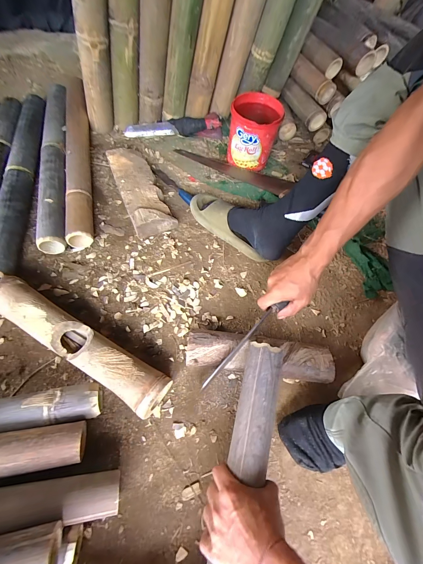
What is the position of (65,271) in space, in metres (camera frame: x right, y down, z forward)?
(-0.340, -0.024, 0.579)

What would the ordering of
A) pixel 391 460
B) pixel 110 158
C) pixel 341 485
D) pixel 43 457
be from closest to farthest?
pixel 391 460 < pixel 43 457 < pixel 341 485 < pixel 110 158

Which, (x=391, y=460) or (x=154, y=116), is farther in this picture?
(x=154, y=116)

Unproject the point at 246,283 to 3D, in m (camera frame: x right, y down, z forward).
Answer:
(0.084, 0.004, 0.593)

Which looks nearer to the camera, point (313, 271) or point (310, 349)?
point (313, 271)

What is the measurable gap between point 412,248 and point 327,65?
0.717 meters

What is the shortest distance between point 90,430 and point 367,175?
596mm

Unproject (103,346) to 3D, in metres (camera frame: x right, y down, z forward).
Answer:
(-0.197, 0.117, 0.453)

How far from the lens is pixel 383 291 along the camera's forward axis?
1.990ft

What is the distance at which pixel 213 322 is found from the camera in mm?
540

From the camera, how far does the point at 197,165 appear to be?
74.9 cm

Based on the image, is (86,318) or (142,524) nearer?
(142,524)

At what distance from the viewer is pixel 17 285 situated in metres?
0.496

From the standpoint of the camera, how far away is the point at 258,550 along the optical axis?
0.273 meters

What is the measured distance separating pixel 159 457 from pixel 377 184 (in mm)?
543

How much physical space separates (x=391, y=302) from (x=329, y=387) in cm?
27.0

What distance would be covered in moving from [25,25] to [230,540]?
1.647 m

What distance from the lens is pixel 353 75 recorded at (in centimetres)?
77.7

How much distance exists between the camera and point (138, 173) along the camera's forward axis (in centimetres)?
67.5

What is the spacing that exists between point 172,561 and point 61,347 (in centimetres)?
37.6

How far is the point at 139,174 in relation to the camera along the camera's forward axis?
676 millimetres

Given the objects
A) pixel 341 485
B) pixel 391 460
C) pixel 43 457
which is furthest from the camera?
pixel 341 485

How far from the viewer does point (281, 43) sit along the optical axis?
711mm
